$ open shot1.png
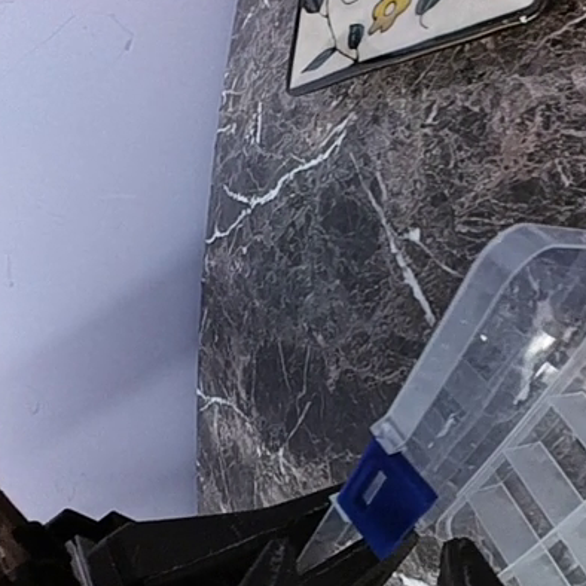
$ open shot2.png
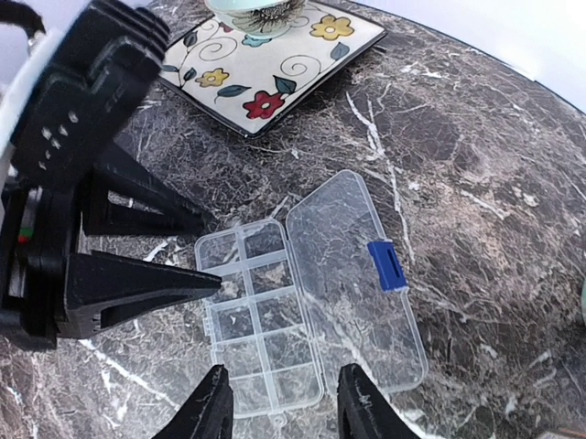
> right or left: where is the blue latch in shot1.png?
right
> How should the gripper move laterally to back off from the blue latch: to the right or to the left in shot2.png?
left
